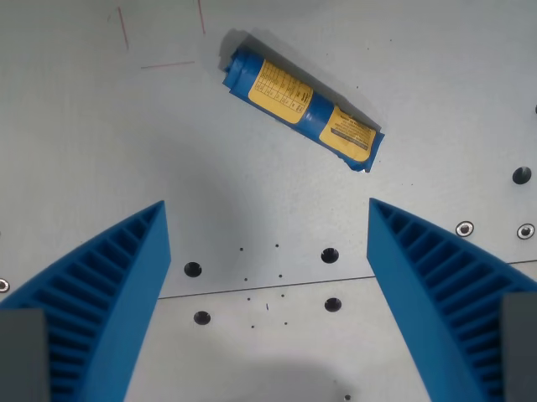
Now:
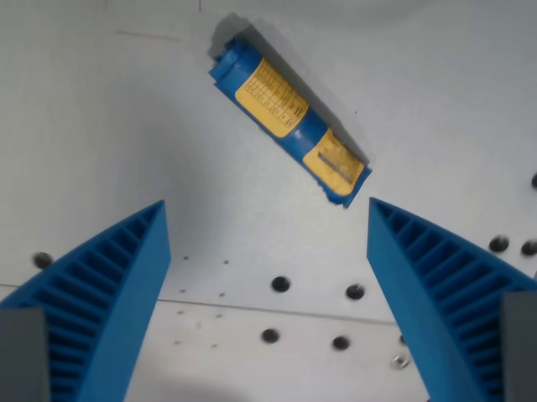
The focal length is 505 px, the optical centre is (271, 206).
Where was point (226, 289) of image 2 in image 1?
[282, 270]
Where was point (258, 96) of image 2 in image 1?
[268, 92]
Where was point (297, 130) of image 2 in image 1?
[308, 113]
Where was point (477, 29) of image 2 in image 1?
out of view
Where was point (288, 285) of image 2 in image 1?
[336, 254]
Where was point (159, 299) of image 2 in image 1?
[227, 290]
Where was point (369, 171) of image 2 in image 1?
[382, 135]
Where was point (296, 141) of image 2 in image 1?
[309, 123]
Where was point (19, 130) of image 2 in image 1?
[83, 169]
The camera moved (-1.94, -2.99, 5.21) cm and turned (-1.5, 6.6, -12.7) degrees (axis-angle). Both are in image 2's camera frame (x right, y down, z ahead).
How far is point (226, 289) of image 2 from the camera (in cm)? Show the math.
Match in image 1: (282, 270)
Lens distortion: small
With the camera's turn undone = (282, 270) rotated by (1.5, -6.6, 12.7) degrees = (211, 251)
Disparity in y = 251 - 289 = -38 px
Pixels from centre = 251 - 206 = 45 px
Depth = (focal length * move down - pixels from centre * move ahead) / disparity = (505 * (-2.99) - 45 * 5.21) / (-38) = (-1509.95 - 234.45) / (-38) = -1744.4 / (-38) = 45.9 cm
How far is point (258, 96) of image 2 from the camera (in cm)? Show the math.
Match in image 1: (268, 92)
Lens distortion: small
With the camera's turn undone = (268, 92) rotated by (1.5, -6.6, 12.7) degrees = (237, 73)
Disparity in y = 73 - 96 = -23 px
Pixels from centre = 73 - 206 = -133 px
Depth = (focal length * move down - pixels from centre * move ahead) / disparity = (505 * (-2.99) - (-133) * 5.21) / (-23) = (-1509.95 - (-692.93)) / (-23) = -817.02 / (-23) = 35.5 cm
